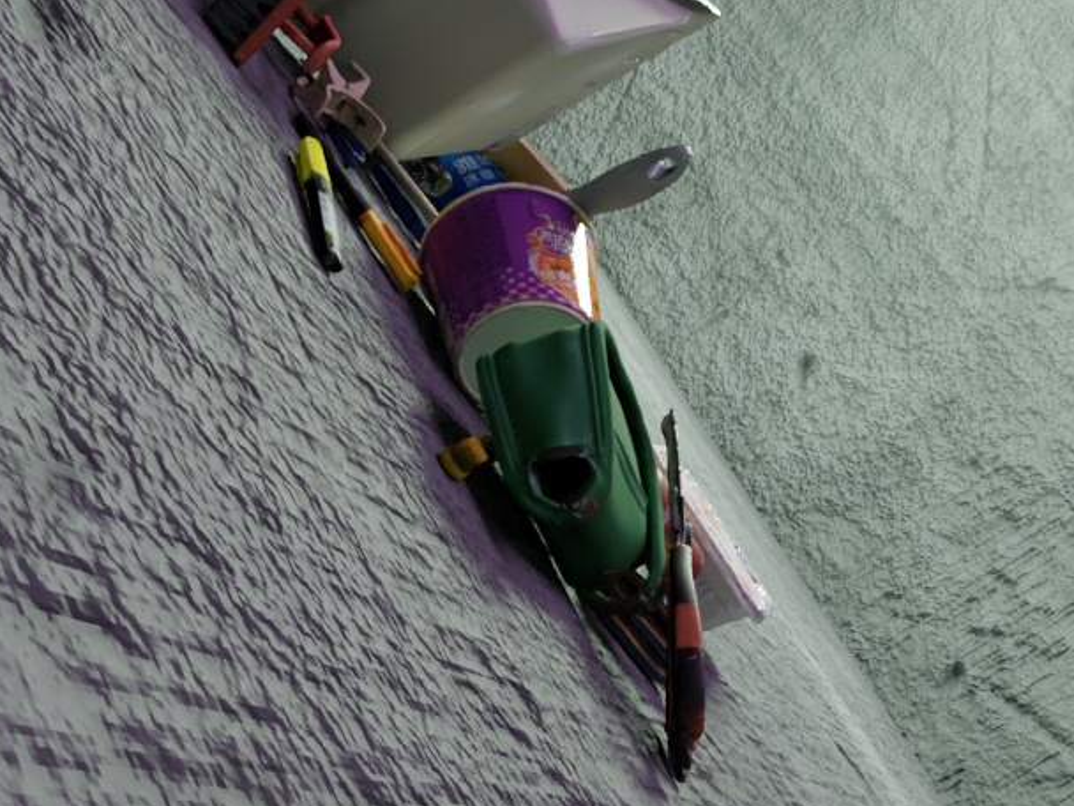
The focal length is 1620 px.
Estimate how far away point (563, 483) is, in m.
0.77
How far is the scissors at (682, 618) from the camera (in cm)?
84.6
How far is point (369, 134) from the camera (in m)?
1.08
